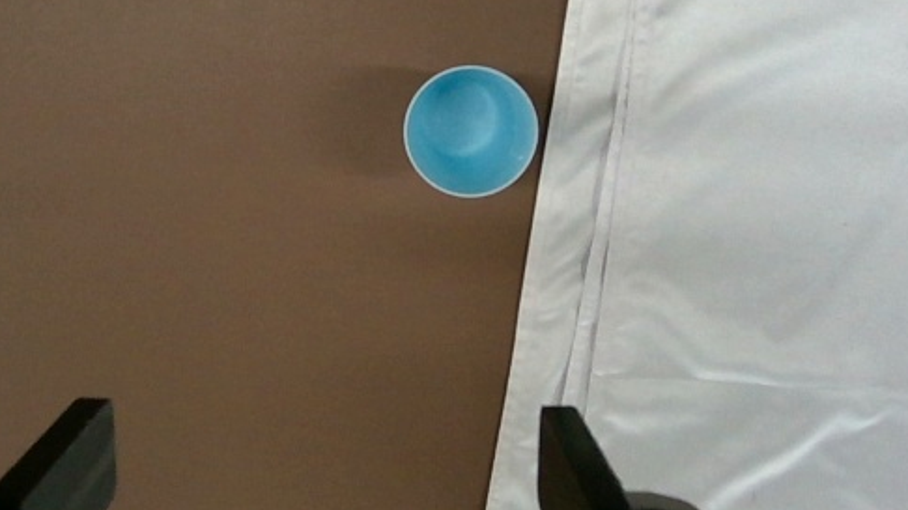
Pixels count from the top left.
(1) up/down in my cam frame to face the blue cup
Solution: Up
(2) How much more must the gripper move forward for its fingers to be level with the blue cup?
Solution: 13.3 inches
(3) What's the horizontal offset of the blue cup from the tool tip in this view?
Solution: Right: 3.0 inches
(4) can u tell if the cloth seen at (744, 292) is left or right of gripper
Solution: Right
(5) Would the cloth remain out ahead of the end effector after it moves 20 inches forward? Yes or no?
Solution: No
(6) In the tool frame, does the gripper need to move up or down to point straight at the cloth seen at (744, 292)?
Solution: Down
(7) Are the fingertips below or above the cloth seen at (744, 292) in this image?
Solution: Below
